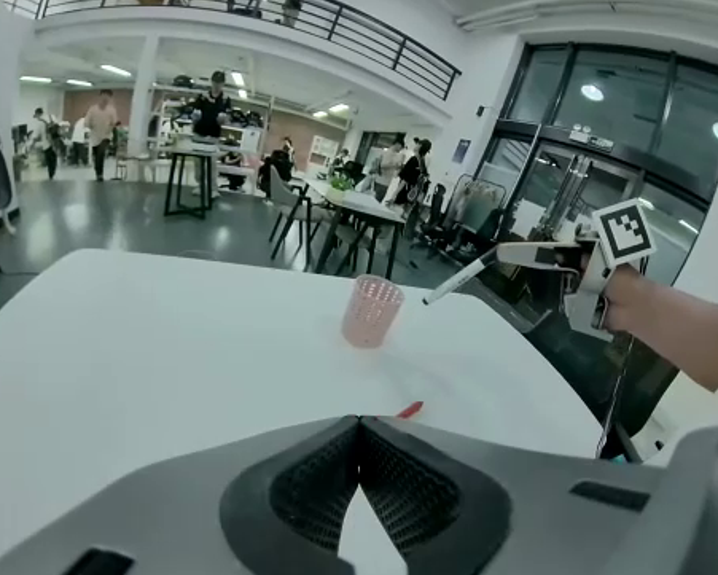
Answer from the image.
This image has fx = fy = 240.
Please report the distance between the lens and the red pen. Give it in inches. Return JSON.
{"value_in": 12.2}
